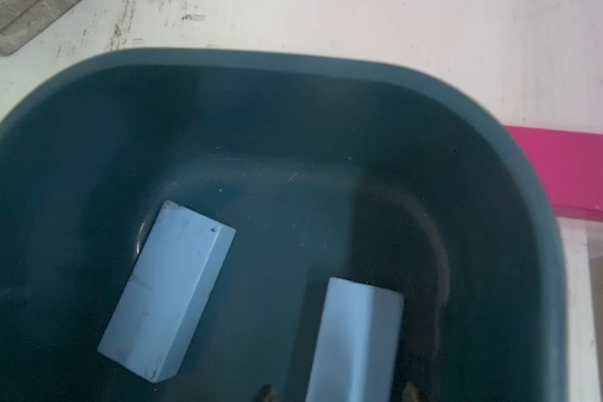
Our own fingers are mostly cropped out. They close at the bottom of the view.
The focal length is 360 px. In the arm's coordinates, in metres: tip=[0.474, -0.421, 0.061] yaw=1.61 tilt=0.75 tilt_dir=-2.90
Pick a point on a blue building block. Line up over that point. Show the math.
Blue building block: pixel (349, 383)
Going straight down, the gripper lands at: (359, 377)
Gap right in the picture: about -0.003 m
Gap up in the picture: about -0.002 m
Picture right, in the arm's axes = (cos(yaw), sin(yaw)) = (cos(1.61), sin(1.61)) = (-0.039, 0.999)
Picture up, in the arm's axes = (-sin(yaw), cos(yaw)) = (-0.999, -0.039)
Move = gap right * picture right + gap up * picture up = -0.003 * (-0.039, 0.999) + (-0.002) * (-0.999, -0.039) = (0.002, -0.003) m
Target = tip + move = (0.474, -0.421) + (0.002, -0.003) = (0.476, -0.424) m
Length of the move = sqrt(0.002^2 + (-0.003)^2) = 0.004 m
Lined up before the move (within 0.02 m)? 0.004 < 0.02, so yes
